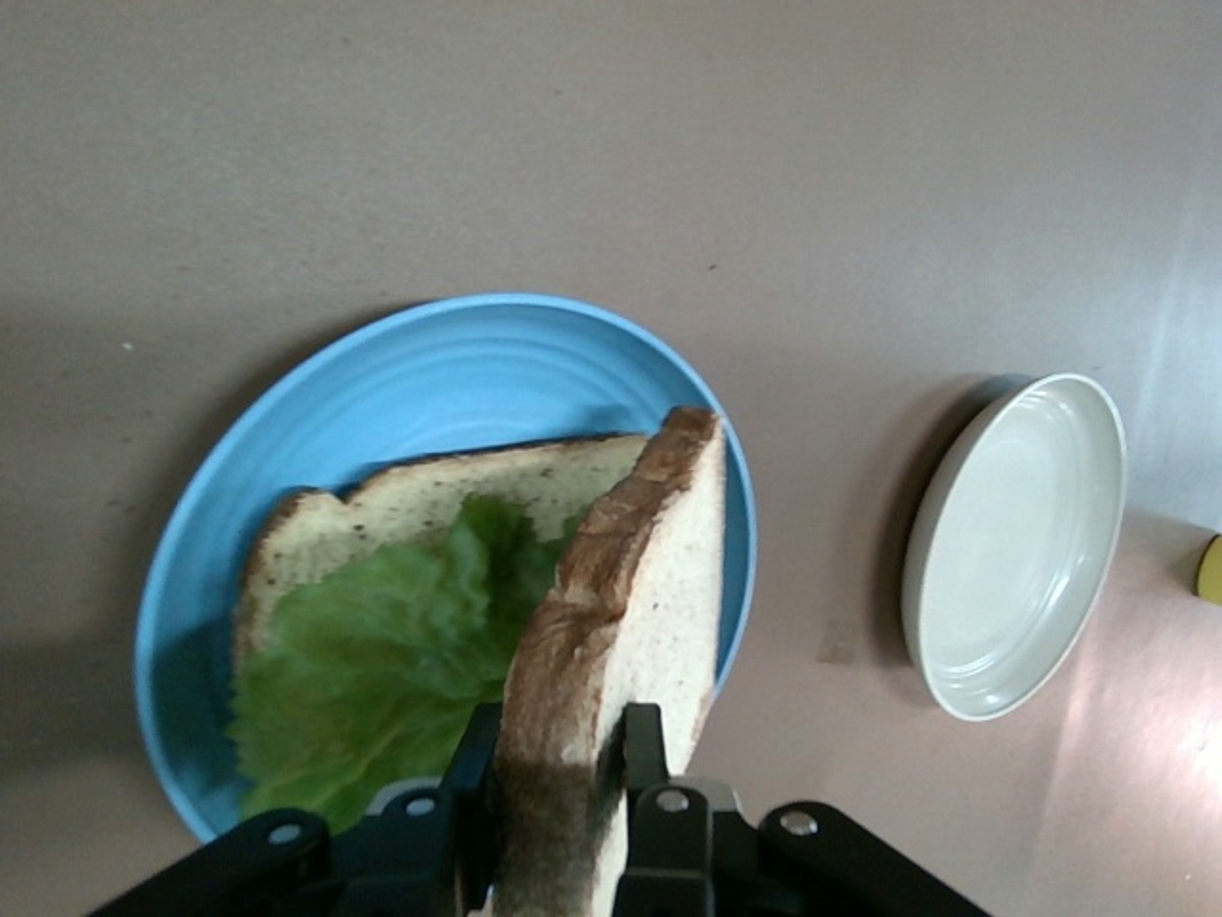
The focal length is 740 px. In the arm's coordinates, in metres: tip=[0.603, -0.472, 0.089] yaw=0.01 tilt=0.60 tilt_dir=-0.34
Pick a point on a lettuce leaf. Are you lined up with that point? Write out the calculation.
Lettuce leaf: pixel (384, 660)
Going straight down, the gripper lands at: (478, 647)
Gap right in the image ≈ -0.025 m
Gap up in the image ≈ 0.002 m
Image right, in the arm's axes = (cos(yaw), sin(yaw)) = (cos(0.01), sin(0.01)) = (1.000, 0.010)
Image up, in the arm's axes = (-sin(yaw), cos(yaw)) = (-0.010, 1.000)
Move = gap right · image right + gap up · image up = -0.025 · (1.000, 0.010) + 0.002 · (-0.010, 1.000) = (-0.025, 0.002) m
Target = tip + move = (0.603, -0.472) + (-0.025, 0.002) = (0.578, -0.470) m
Length of the move = √((-0.025)² + 0.002²) = 0.025 m
Lined up (within 0.02 m)? 0.025 ≥ 0.02, so no
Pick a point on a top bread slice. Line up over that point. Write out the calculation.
Top bread slice: pixel (631, 633)
Going straight down, the gripper lands at: (478, 647)
Gap right in the image ≈ 0.006 m
Gap up in the image ≈ 0.033 m
Image right, in the arm's axes = (cos(yaw), sin(yaw)) = (cos(0.01), sin(0.01)) = (1.000, 0.010)
Image up, in the arm's axes = (-sin(yaw), cos(yaw)) = (-0.010, 1.000)
Move = gap right · image right + gap up · image up = 0.006 · (1.000, 0.010) + 0.033 · (-0.010, 1.000) = (0.006, 0.033) m
Target = tip + move = (0.603, -0.472) + (0.006, 0.033) = (0.609, -0.439) m
Length of the move = √(0.006² + 0.033²) = 0.034 m
Lined up to begin with (within 0.02 m)? 0.034 ≥ 0.02, so no
